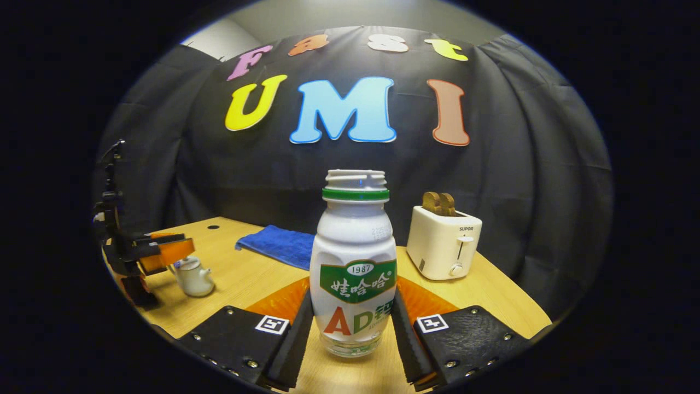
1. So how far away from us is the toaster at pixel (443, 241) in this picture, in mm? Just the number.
315
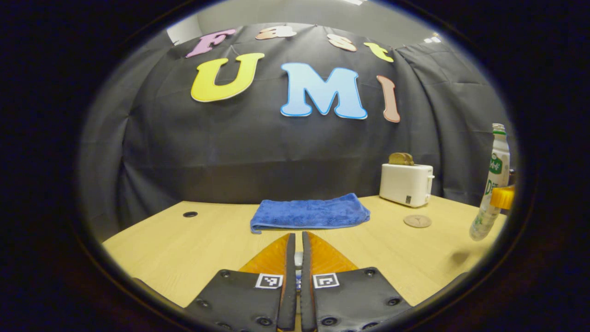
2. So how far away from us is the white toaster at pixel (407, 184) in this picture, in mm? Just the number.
429
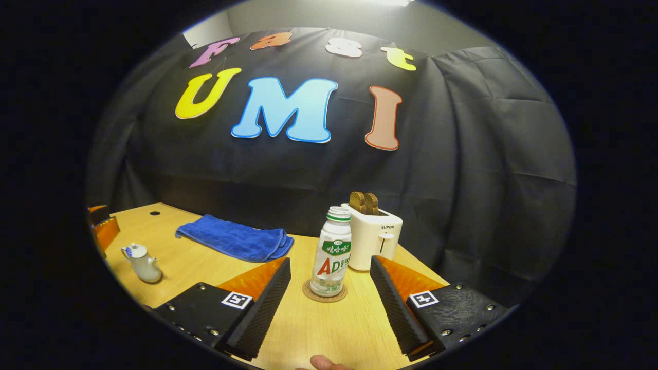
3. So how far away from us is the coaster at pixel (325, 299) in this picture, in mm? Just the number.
253
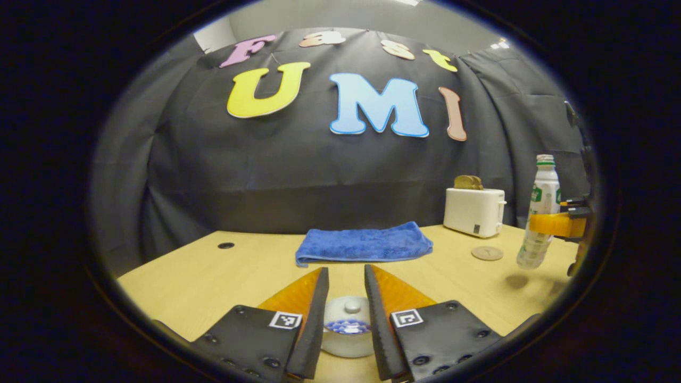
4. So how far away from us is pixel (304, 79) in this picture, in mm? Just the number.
517
